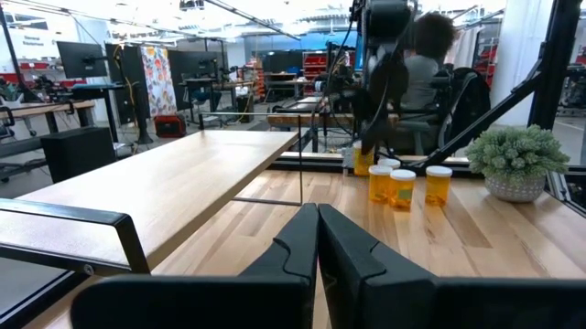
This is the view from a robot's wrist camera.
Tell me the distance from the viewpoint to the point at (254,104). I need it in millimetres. The point at (254,104) sits about 5269 millimetres away.
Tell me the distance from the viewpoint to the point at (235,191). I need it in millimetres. The point at (235,191) sits about 305 millimetres away.
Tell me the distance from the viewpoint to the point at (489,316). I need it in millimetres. The point at (489,316) sits about 36 millimetres away.
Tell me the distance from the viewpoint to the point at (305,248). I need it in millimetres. The point at (305,248) sits about 71 millimetres away.
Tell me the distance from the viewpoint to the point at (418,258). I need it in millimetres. The point at (418,258) sits about 416 millimetres away.
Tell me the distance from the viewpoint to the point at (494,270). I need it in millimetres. The point at (494,270) sits about 383 millimetres away.
